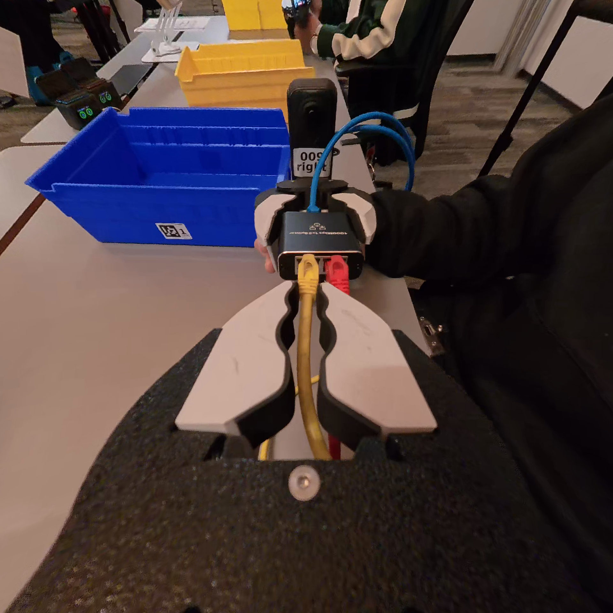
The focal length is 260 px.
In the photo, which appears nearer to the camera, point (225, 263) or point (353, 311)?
point (353, 311)

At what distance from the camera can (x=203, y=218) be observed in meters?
0.334

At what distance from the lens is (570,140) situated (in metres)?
0.280

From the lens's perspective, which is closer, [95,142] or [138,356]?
[138,356]

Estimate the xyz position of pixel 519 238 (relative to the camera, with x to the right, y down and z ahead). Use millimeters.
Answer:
(268, -86, 324)

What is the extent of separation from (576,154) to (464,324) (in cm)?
21.0

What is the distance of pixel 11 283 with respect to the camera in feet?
1.152

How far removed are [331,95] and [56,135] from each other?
72.4cm

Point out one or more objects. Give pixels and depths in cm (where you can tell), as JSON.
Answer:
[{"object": "black switch", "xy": [317, 239], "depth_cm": 16.1}, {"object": "blue bin", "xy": [159, 199], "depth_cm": 30.8}, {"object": "yellow cord", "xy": [308, 270]}, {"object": "yellow bin", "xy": [245, 78], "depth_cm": 52.6}, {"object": "red cord", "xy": [337, 272]}, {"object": "grey table", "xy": [116, 315], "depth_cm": 32.1}]

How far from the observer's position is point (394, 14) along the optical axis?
2.195 ft

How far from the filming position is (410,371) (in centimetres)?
7.7

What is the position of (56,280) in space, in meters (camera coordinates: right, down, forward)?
(-0.344, -0.036, 0.354)

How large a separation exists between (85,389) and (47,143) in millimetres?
634

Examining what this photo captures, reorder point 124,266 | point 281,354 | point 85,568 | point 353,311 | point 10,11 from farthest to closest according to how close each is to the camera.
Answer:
1. point 10,11
2. point 124,266
3. point 353,311
4. point 281,354
5. point 85,568

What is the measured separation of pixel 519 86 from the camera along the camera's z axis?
2609 millimetres

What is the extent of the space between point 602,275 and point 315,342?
0.835 feet

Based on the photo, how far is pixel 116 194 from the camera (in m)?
0.304

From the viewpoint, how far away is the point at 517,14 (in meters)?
2.633
